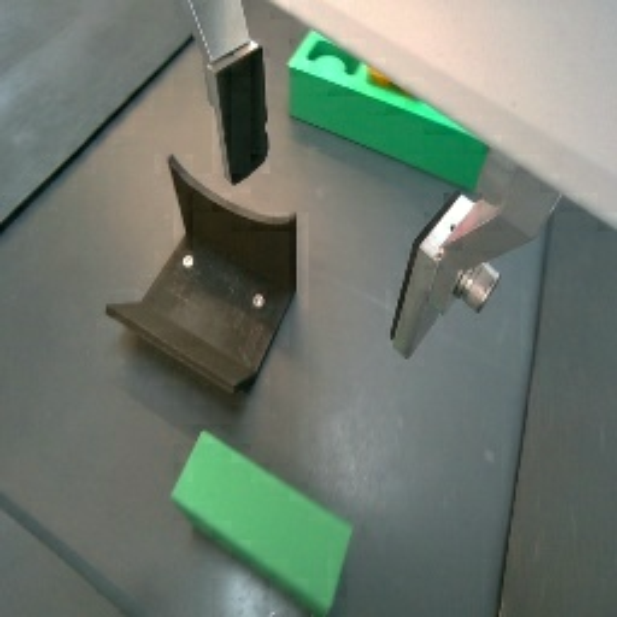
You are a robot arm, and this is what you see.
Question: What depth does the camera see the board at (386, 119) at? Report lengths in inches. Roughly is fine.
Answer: 16 in.

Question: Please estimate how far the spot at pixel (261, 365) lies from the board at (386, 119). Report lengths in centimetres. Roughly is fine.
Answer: 25 cm.

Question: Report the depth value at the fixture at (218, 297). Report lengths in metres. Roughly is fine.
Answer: 0.34 m.

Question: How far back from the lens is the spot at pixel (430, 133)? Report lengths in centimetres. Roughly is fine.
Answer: 40 cm.

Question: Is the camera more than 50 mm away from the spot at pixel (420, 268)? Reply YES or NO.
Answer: YES.

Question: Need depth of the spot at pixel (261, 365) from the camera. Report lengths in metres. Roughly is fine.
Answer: 0.32 m.

